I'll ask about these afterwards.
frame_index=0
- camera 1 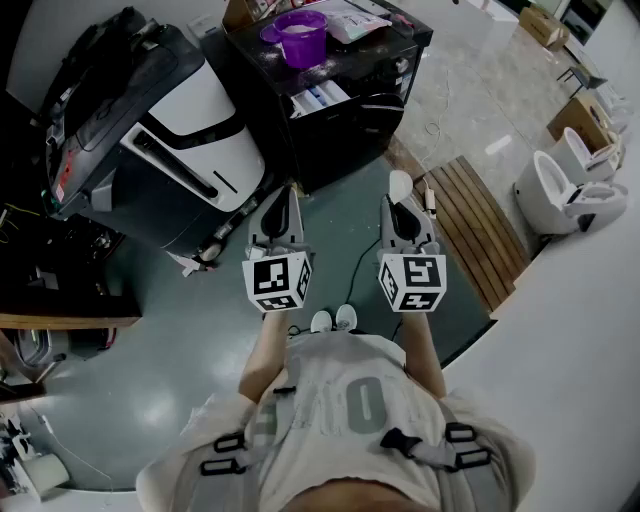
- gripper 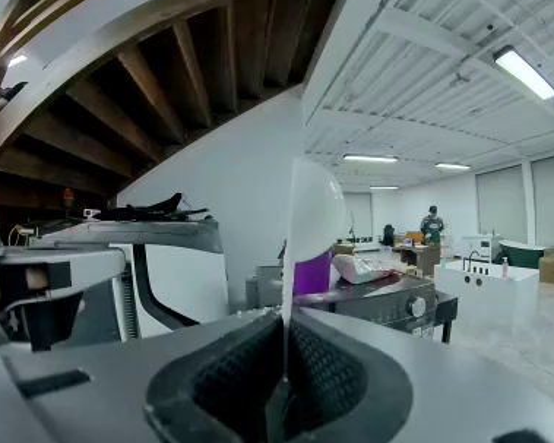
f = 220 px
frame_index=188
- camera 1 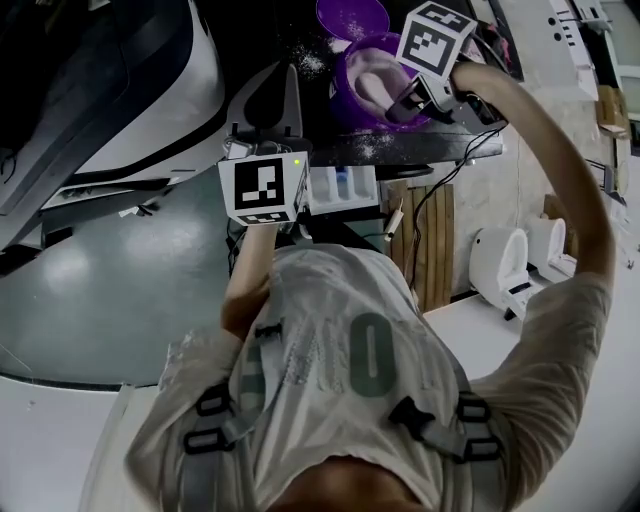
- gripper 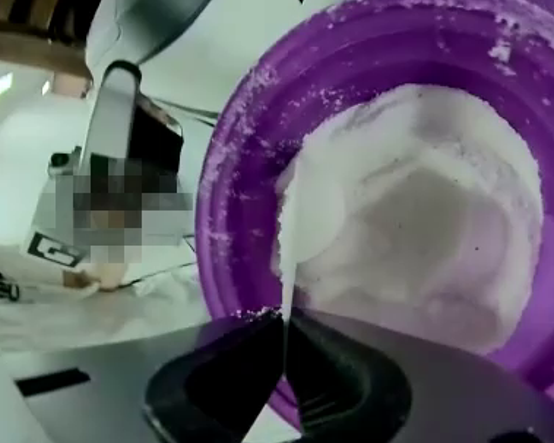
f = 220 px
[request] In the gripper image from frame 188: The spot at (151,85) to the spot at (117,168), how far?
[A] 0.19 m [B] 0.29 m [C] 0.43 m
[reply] [B]
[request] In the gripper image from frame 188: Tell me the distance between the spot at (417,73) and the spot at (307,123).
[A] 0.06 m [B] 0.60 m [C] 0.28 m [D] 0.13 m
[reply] [A]
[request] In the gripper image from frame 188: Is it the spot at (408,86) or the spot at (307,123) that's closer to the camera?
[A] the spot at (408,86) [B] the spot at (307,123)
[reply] [A]
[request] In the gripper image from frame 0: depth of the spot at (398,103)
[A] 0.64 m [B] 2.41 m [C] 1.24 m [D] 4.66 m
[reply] [B]
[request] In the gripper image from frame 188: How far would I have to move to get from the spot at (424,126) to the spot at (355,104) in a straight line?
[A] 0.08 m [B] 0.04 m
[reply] [B]
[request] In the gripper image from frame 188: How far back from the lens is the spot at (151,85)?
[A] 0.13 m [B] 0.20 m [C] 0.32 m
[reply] [C]
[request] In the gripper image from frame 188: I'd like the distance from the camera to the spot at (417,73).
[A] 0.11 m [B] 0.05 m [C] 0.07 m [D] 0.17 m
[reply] [C]
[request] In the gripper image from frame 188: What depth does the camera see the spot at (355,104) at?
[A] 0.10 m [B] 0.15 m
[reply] [A]
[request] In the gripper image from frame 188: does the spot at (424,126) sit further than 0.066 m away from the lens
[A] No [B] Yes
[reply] [B]
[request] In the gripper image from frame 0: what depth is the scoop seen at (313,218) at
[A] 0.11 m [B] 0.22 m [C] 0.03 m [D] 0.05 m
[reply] [A]
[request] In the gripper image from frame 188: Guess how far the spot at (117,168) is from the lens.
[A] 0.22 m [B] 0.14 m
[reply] [B]
